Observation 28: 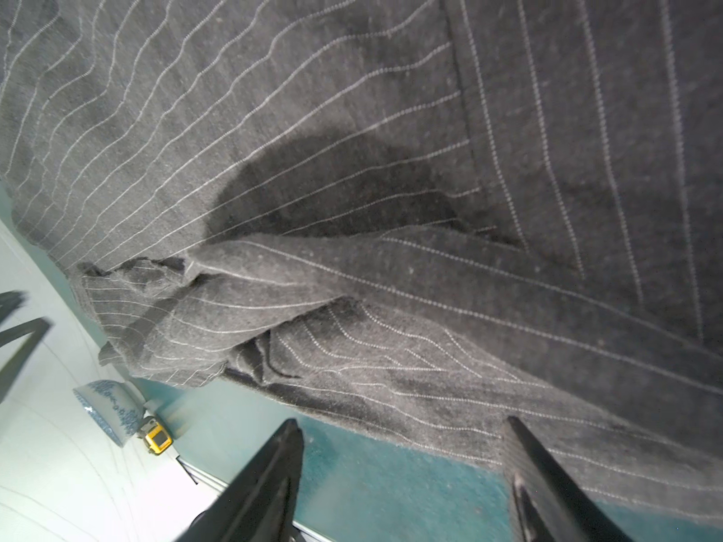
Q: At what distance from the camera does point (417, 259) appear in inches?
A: 3.7 inches
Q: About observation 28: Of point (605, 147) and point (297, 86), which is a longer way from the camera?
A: point (297, 86)
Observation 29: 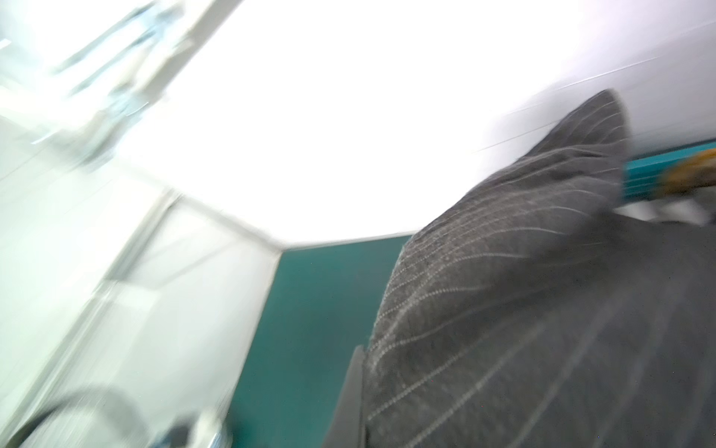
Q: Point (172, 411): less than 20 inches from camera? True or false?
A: false
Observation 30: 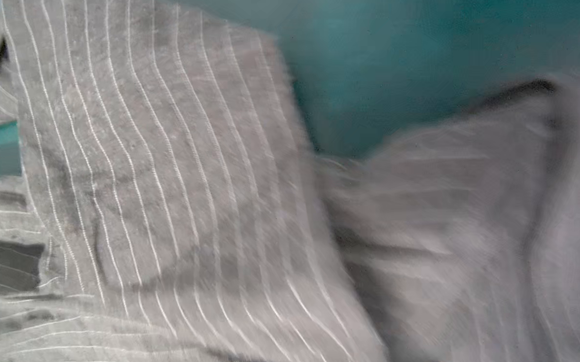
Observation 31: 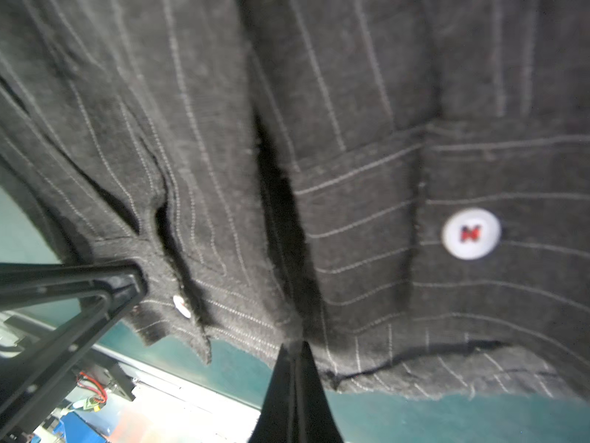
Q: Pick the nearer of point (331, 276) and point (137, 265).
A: point (331, 276)
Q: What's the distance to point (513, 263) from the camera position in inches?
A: 2.6 inches
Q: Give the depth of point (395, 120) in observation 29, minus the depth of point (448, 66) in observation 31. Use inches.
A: 14.5 inches
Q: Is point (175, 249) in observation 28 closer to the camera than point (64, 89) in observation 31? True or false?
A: false
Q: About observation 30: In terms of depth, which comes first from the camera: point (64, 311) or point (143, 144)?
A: point (143, 144)
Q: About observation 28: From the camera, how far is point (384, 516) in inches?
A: 9.7 inches
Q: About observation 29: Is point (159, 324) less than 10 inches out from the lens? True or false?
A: false
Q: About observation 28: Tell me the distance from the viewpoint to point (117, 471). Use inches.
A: 24.8 inches
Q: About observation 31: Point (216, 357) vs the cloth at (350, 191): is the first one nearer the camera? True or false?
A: false
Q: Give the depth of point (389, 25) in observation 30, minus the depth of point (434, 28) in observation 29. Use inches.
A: -5.1 inches
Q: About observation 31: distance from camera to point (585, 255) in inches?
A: 2.3 inches
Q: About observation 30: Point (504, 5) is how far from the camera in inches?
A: 6.3 inches
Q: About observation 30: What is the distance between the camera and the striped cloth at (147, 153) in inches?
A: 6.3 inches
